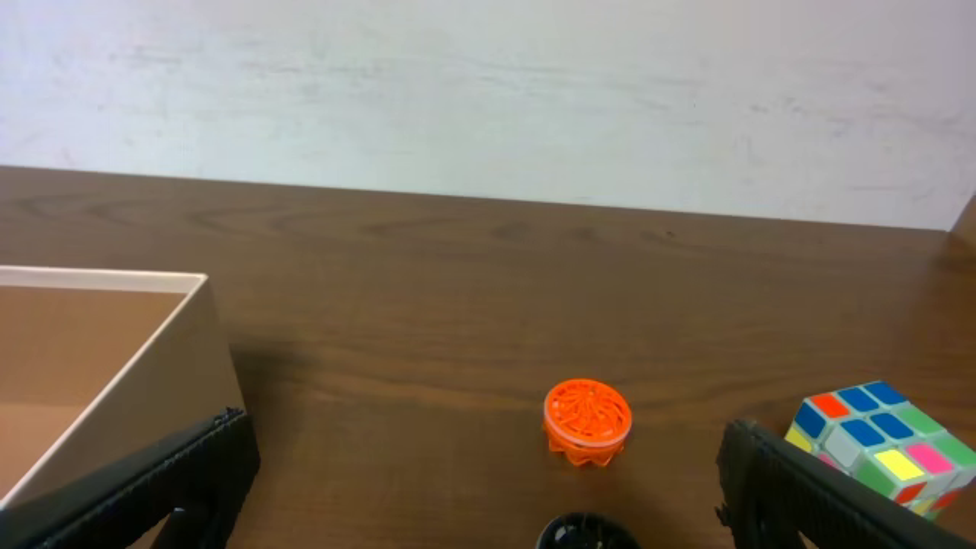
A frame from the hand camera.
I'd like the distance from the camera to the orange toy. Reply in plain English. Answer: Somewhere near 28.8 centimetres.
How close are the fingertips to the pastel puzzle cube at column 865, row 432, distance-wise? Reply in plain English. Answer: Looks like 25.0 centimetres.
How far do I need to slide sideways to line up with the orange toy? Reply in plain English. Answer: 6.0 centimetres right.
